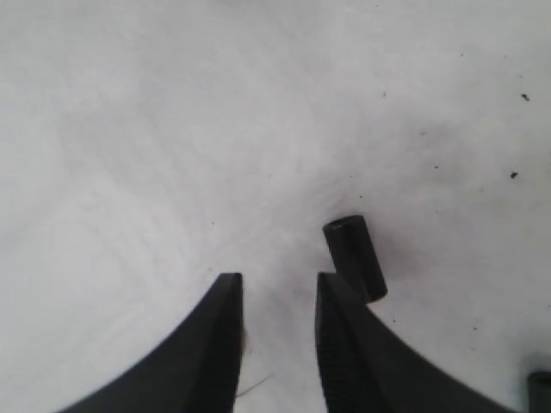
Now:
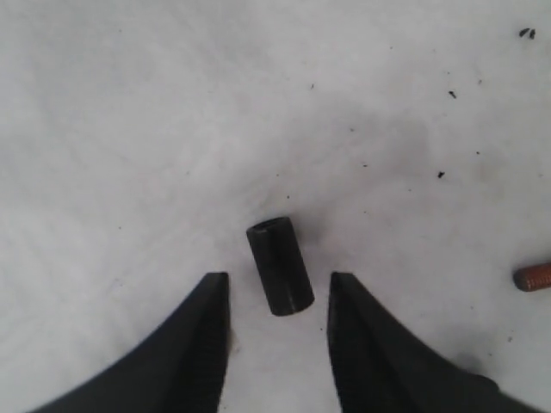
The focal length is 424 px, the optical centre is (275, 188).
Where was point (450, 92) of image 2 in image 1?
[523, 95]
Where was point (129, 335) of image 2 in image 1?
hidden
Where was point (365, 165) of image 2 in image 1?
[436, 167]
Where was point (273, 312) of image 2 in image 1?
hidden
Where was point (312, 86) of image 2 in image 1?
[384, 94]
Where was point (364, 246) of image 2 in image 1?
[435, 244]
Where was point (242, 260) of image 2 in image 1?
[319, 253]
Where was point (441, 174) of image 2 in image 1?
[514, 174]
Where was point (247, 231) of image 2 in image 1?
[323, 228]
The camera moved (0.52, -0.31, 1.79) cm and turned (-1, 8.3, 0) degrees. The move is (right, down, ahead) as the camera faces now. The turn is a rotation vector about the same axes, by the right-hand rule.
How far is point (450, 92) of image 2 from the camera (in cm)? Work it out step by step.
In image 1: (523, 95)
Lens distortion: small
With the camera's turn undone = (523, 95) rotated by (1, -8.3, 0) degrees = (447, 94)
Disparity in x = 447 - 450 = -3 px, too small to triangulate
Depth by eye ≈ 17.9 cm
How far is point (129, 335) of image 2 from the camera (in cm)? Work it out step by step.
In image 1: hidden, so can't triangulate
Depth by eye ≈ 17.0 cm
